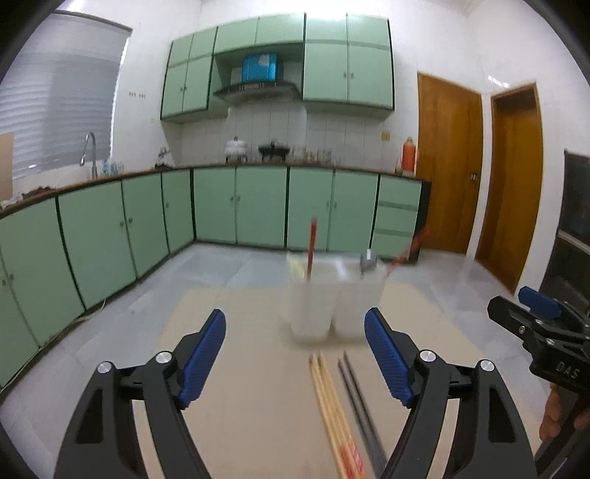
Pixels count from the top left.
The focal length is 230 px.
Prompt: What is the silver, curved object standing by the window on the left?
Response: A faucet

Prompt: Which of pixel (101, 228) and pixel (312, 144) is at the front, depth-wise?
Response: pixel (101, 228)

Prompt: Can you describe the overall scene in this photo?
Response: This is a kitchen with green cabinets along the walls, a window with blinds and brown wooden doors. In front is a beige tabletop with a white container and several long, thin sticks on it. Black gripper arms with blue pads reach in from the bottom, and another gripper is visible at the right edge.

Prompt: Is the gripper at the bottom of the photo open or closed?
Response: Open

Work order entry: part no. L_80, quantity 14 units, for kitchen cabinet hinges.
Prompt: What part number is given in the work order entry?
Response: The part number given is L_80.

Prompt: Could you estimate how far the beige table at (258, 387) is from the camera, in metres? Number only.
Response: 0.26

